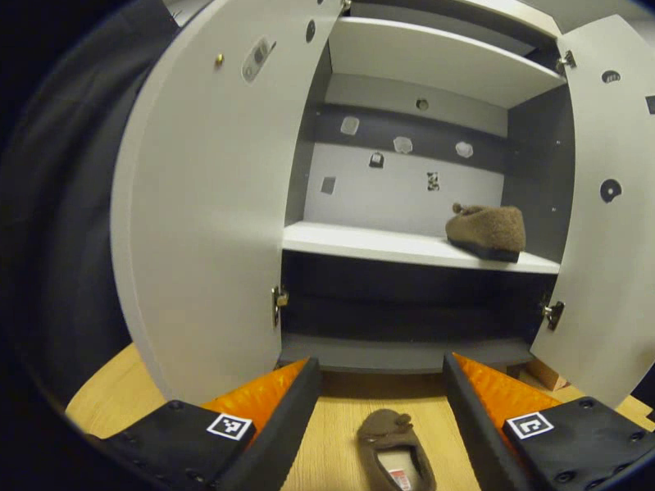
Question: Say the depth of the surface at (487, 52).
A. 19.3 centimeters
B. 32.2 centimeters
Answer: B. 32.2 centimeters

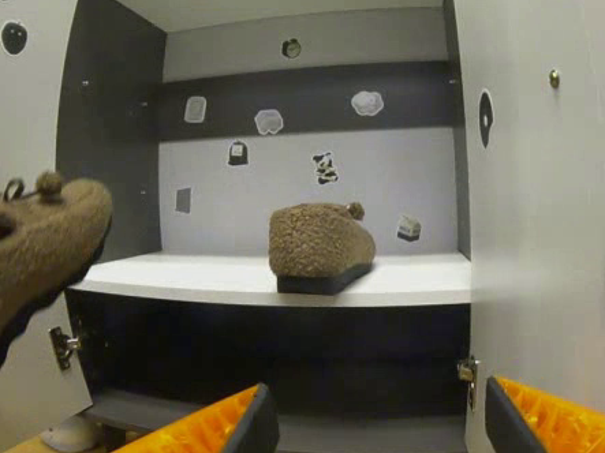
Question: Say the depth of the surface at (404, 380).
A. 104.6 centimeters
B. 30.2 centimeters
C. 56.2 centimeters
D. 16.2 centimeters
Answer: C. 56.2 centimeters

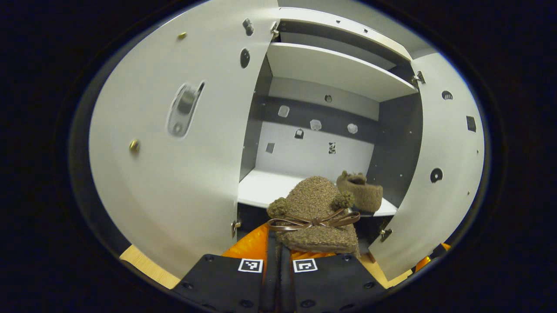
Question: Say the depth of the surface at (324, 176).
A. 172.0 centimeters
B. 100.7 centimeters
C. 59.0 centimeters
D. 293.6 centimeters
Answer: C. 59.0 centimeters

